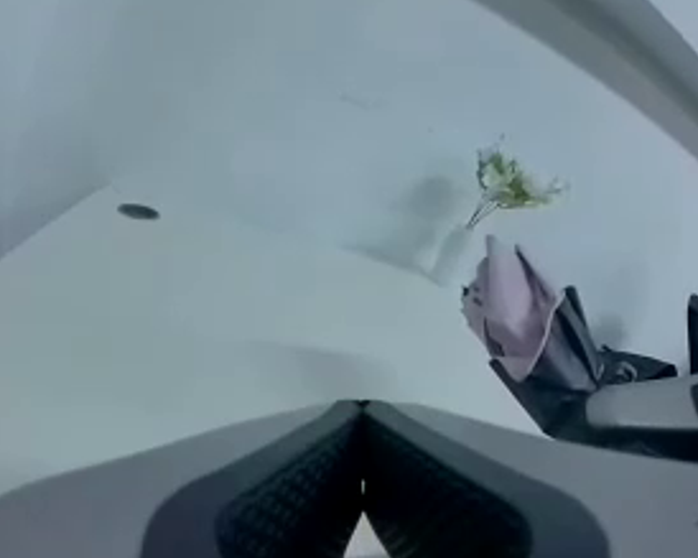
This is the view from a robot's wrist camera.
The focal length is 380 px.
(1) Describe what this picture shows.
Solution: A tilted view from a gripper camera shows a white surface with a sprig of greenery and pale flowers in a vase, and a second gripper on the right next to a folded pink cloth.
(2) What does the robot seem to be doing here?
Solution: It seems to be handling a pink cloth with a gripper on the right.
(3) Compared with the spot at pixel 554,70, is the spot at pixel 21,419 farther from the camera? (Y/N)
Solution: N.
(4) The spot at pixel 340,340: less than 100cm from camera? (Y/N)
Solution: Y.
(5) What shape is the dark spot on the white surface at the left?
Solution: It looks like an oval.
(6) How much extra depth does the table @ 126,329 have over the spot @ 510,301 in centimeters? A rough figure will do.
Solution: 7
